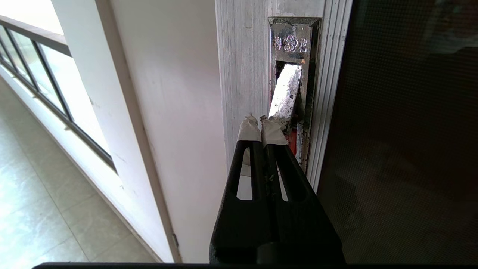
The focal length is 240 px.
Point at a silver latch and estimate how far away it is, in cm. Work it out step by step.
Pixel: (286, 91)
Edge pixels: (279, 118), (292, 64)
Span in the image = √((292 - 279)² + (118 - 64)²) = 56 px
Actual span ≈ 3.1 cm
Distance = focal length · actual span / span in the image = 240 · 3.1 / 56 = 13.3 cm
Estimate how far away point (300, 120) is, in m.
0.145
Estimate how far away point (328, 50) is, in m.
0.124
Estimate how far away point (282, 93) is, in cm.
13.5
